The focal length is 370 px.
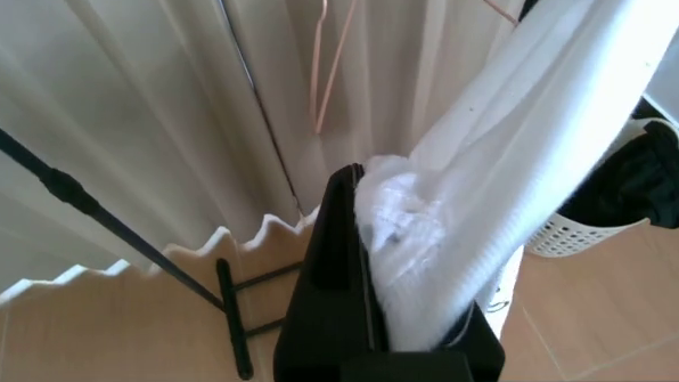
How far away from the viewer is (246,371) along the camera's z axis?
114.6cm

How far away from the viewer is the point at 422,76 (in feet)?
3.306

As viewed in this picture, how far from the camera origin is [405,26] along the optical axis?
0.873 meters

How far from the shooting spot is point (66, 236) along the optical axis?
1.179 m

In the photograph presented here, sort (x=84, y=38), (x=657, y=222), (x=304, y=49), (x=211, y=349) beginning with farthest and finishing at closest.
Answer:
(x=211, y=349) > (x=657, y=222) > (x=304, y=49) > (x=84, y=38)

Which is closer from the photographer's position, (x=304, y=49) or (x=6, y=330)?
(x=304, y=49)

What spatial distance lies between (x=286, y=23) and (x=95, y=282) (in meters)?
1.211

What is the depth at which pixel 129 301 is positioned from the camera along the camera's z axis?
1321mm

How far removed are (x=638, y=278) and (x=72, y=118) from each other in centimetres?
165.5

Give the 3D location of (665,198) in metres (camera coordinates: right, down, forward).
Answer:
(0.851, 0.021, 0.967)

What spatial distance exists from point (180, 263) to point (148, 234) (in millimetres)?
170

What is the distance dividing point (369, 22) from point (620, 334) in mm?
1166

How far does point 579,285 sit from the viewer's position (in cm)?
120.8

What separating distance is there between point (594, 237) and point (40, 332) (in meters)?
1.810

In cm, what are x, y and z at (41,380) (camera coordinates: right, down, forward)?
(-97.0, 61.7, 120.4)

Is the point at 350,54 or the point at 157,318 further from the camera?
the point at 157,318

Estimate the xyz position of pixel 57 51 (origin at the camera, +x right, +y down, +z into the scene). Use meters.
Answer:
(-0.515, -0.254, 0.678)

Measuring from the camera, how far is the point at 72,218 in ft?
3.506

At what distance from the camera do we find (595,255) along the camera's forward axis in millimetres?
1254

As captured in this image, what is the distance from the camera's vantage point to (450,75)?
109.7cm

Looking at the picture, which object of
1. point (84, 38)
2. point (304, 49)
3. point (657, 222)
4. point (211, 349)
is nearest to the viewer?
point (84, 38)

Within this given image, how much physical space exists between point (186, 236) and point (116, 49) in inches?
29.06

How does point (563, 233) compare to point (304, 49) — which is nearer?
point (304, 49)
